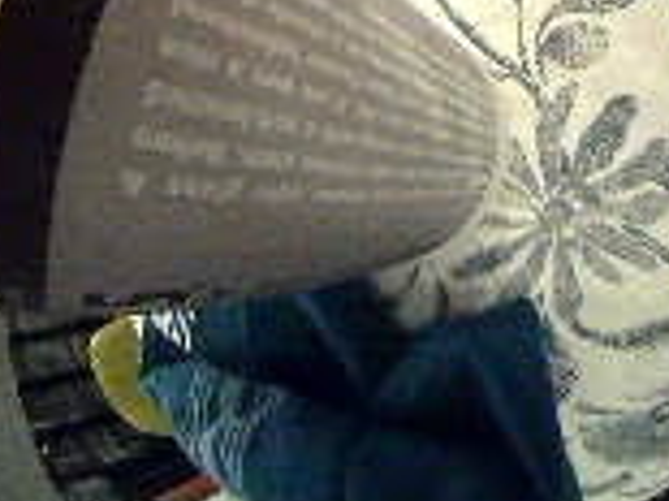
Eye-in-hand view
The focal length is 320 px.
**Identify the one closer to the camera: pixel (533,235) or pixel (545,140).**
Pixel (545,140)

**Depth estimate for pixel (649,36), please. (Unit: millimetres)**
Around 70 mm

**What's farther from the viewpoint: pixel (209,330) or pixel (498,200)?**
Pixel (209,330)

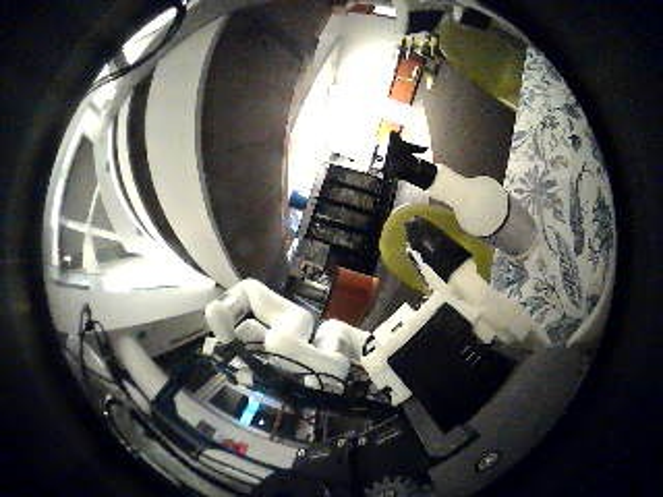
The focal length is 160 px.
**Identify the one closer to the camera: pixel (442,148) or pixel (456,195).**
Pixel (456,195)

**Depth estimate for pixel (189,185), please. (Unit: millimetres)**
Around 1223 mm

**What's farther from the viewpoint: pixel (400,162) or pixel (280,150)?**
Pixel (280,150)

